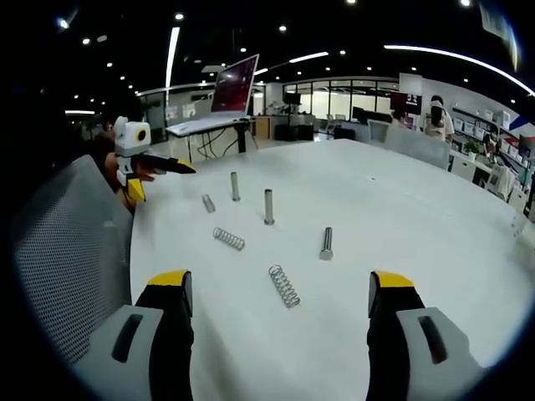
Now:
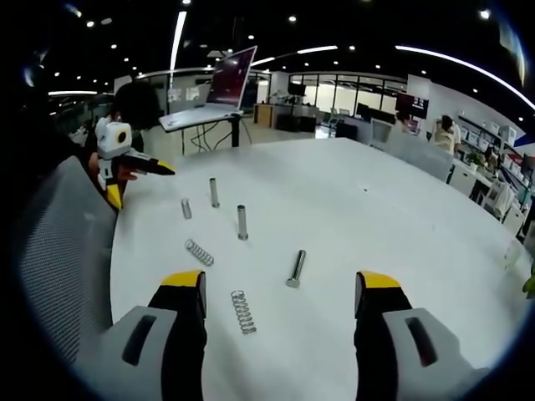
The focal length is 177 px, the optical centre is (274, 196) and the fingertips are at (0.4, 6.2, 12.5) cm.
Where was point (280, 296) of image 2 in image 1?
[316, 268]
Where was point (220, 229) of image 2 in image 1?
[245, 217]
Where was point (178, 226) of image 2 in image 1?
[202, 220]
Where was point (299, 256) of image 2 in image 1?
[326, 233]
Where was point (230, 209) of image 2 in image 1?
[251, 201]
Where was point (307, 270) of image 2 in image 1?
[334, 245]
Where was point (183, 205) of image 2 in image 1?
[205, 200]
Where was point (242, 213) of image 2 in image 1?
[269, 197]
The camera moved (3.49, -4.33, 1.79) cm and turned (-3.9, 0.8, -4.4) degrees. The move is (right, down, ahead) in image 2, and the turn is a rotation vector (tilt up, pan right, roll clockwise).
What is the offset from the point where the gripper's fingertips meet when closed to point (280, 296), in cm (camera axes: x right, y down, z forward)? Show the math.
Match in image 1: (316, 268)
Lens distortion: too large to triangulate
Estimated depth ≈ 19.0 cm
Right of the camera ≈ 0.7 cm
Down from the camera ≈ 12.3 cm
From the fingertips = (right, down, depth) − fingertips = (0.7, 12.3, 19.0) − (0.4, 6.2, 12.5) = (0.3, 6.1, 6.5) cm
Between the fingers? no
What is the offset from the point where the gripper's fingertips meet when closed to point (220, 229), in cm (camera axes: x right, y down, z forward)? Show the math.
Match in image 1: (245, 217)
Lens distortion: too large to triangulate
Estimated depth ≈ 28.8 cm
Right of the camera ≈ -9.3 cm
Down from the camera ≈ 5.7 cm
From the fingertips = (right, down, depth) − fingertips = (-9.3, 5.7, 28.8) − (0.4, 6.2, 12.5) = (-9.7, -0.5, 16.3) cm
Between the fingers? no
